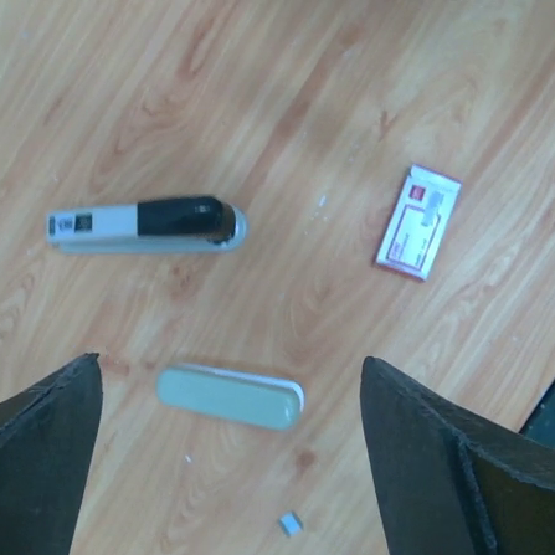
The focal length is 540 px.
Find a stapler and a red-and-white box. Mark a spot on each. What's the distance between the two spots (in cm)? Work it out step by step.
Stapler: at (179, 224), depth ≈ 36.6 cm
Red-and-white box: at (427, 199), depth ≈ 38.7 cm
Offset across the image ≈ 17.9 cm
Depth offset = 38.7 - 36.6 = 2.1 cm
Distance = √(offset across the image² + depth offset²) = √(17.9² + 2.1²) = 18.0 cm
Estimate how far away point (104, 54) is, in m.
0.438
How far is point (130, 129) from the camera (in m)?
0.434
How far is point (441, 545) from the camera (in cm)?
9.0
